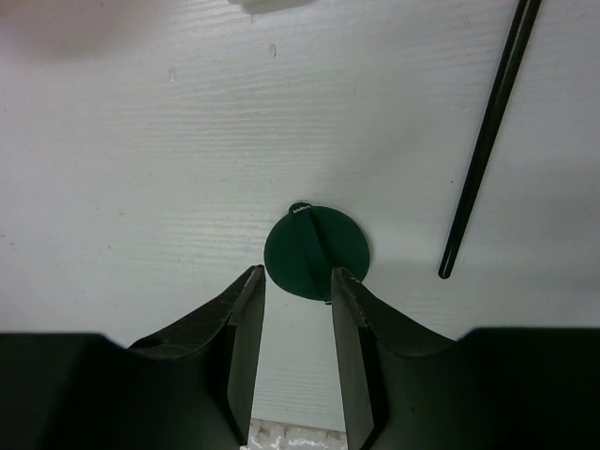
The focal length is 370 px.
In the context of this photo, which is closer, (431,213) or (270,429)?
(431,213)

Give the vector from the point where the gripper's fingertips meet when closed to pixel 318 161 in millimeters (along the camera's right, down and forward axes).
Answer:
(10, -50, 27)

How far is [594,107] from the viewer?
14.3cm

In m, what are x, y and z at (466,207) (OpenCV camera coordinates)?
(0.076, -0.007, 0.164)

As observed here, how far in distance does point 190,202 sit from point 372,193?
0.318ft

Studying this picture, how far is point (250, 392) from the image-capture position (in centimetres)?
12.0

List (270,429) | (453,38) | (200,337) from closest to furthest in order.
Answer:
(200,337) → (453,38) → (270,429)

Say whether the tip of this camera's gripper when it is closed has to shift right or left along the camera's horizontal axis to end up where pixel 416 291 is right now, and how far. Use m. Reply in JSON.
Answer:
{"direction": "right", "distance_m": 0.060}

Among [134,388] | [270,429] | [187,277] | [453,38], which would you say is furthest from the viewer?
[270,429]

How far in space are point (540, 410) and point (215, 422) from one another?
6.3 cm

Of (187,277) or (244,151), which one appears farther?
(187,277)

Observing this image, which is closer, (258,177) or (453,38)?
(453,38)

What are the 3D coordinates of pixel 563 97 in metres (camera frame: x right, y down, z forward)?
(0.106, -0.050, 0.144)

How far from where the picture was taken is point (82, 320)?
25.3cm

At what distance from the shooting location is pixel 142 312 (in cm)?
23.6

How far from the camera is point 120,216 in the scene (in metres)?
0.21

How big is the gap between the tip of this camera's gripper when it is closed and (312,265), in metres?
0.04

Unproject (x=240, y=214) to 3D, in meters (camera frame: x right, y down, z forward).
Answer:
(-0.030, -0.005, 0.196)

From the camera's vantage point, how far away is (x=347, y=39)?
156 millimetres

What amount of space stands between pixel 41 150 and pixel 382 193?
19.6 centimetres

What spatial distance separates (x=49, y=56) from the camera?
0.632 feet

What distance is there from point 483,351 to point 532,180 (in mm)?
152

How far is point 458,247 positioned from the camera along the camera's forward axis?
171 mm

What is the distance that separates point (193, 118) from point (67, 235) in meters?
0.12

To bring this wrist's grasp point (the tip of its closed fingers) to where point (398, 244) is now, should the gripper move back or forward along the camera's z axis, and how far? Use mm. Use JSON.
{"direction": "forward", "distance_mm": 31}

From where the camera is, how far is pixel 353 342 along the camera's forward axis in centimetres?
9.1

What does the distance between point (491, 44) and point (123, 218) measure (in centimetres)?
20.4
